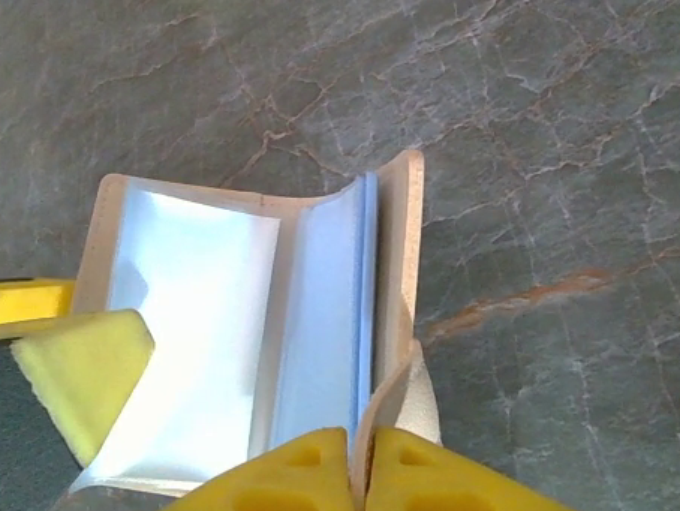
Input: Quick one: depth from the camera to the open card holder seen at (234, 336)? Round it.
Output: Maybe 19cm.
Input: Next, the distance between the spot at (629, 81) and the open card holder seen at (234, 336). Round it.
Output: It comes to 14cm.
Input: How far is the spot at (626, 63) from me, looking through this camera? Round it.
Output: 15cm.
